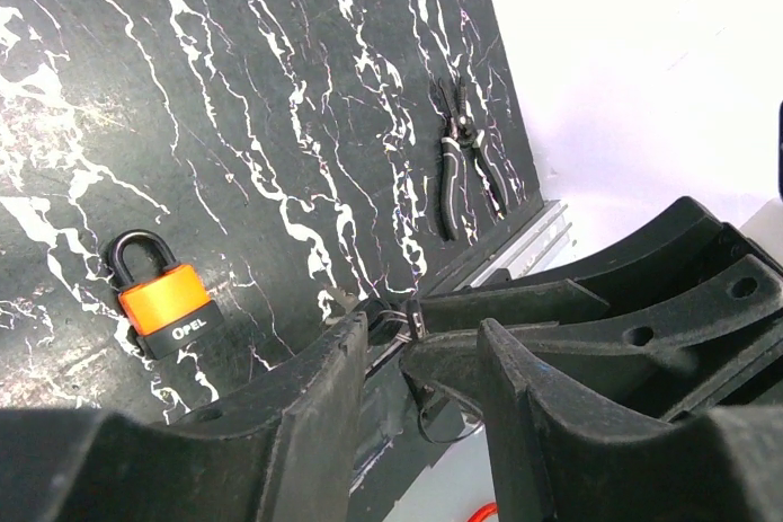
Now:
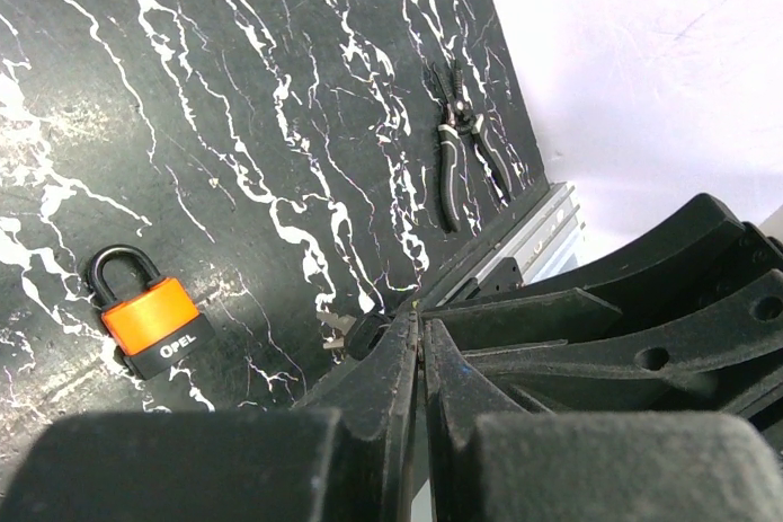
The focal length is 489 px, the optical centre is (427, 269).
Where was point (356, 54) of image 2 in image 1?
[368, 66]
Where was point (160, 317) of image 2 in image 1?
[173, 301]
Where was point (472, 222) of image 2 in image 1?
[469, 232]
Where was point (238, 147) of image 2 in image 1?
[254, 145]
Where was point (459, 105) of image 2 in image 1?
[461, 119]
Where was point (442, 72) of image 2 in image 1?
[447, 88]
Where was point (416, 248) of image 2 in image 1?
[415, 253]
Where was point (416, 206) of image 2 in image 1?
[417, 213]
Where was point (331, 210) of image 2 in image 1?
[337, 211]
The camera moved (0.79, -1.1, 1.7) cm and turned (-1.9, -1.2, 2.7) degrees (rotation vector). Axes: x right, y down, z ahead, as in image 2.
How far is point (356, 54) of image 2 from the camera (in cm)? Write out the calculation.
Same point in image 1: (368, 66)
Lens distortion: small
Corrected for the turn = (368, 66) rotated by (1.9, 1.2, -2.7) degrees = (368, 50)
Parallax in x = 368 - 356 = 12 px
Pixels from centre = 368 - 427 = -59 px
Depth = (focal length * move right - pixels from centre * move ahead) / parallax = (489 * 0.79 - (-59) * 1.7) / 12 = (386.31 - (-100.3)) / 12 = 486.61 / 12 = 40.6 cm
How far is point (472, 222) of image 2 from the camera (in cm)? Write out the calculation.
Same point in image 1: (469, 232)
Lens distortion: small
Corrected for the turn = (469, 232) rotated by (1.9, 1.2, -2.7) degrees = (477, 213)
Parallax in y = 213 - 222 = -9 px, too small to triangulate
Depth by eye ~ 51.8 cm
